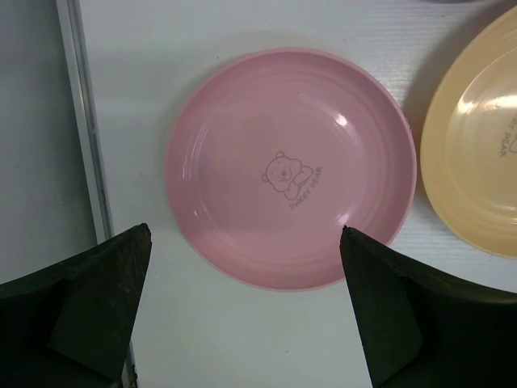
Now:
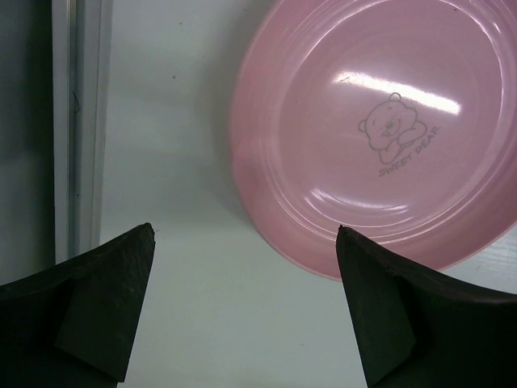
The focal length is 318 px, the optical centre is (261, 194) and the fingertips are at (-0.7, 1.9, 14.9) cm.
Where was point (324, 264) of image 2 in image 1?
[266, 280]
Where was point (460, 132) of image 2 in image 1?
[339, 166]
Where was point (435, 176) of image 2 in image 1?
[333, 201]
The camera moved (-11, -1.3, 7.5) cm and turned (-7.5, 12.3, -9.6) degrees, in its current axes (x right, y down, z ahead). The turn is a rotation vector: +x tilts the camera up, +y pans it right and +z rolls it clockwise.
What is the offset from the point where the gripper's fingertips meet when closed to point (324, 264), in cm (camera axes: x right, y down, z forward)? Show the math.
Same point in image 1: (266, 280)
Lens distortion: small
With the camera's turn undone = (266, 280) rotated by (7.5, -12.3, 9.6) degrees = (187, 232)
Shift in x = 187 - 324 = -137 px
Pixels from centre = 187 - 261 = -74 px
Depth = (focal length * move right - pixels from centre * move ahead) / shift = (318 * (-11) - (-74) * 7.5) / (-137) = (-3498 - (-555)) / (-137) = -2943 / (-137) = 21.5 cm
Right of the camera = (x - centre x) * depth / focal length = (324 - 261) * 21.5 / 318 = 4.3 cm
Down from the camera = (y - centre y) * depth / focal length = (264 - 194) * 21.5 / 318 = 4.7 cm
From the fingertips = (right, down, depth) - fingertips = (4.3, 4.7, 21.5) - (-0.7, 1.9, 14.9) = (5.0, 2.8, 6.6) cm
Is that point where the fingertips would close? no
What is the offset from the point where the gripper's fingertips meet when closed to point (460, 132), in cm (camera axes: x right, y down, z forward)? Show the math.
Same point in image 1: (339, 166)
Lens distortion: small
With the camera's turn undone = (339, 166) rotated by (7.5, -12.3, 9.6) degrees = (277, 133)
Shift in x = 277 - 460 = -183 px
Pixels from centre = 277 - 261 = 16 px
Depth = (focal length * move right - pixels from centre * move ahead) / shift = (318 * (-11) - 16 * 7.5) / (-183) = (-3498 - 120) / (-183) = -3618 / (-183) = 19.8 cm
Right of the camera ≈ 12.6 cm
Down from the camera ≈ -3.9 cm
From the fingertips = (right, down, depth) - fingertips = (12.6, -3.9, 19.8) - (-0.7, 1.9, 14.9) = (13.3, -5.8, 4.9) cm
Is that point where the fingertips would close? no
